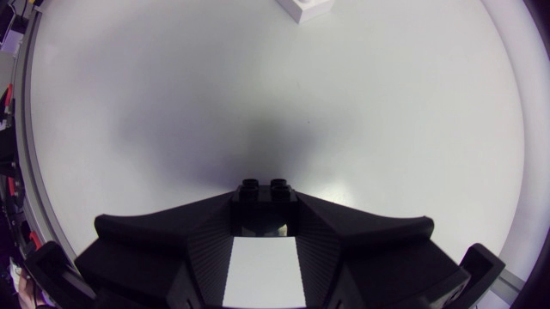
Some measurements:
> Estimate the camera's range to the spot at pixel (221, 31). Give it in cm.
Approximately 12.3 cm.
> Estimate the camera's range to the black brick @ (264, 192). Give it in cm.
Approximately 10.0 cm.
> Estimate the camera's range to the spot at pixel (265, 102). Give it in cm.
Approximately 12.5 cm.
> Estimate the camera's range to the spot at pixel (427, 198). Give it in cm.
Approximately 12.9 cm.
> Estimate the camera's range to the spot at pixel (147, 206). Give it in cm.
Approximately 12.8 cm.
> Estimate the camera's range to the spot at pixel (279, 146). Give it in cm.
Approximately 12.6 cm.
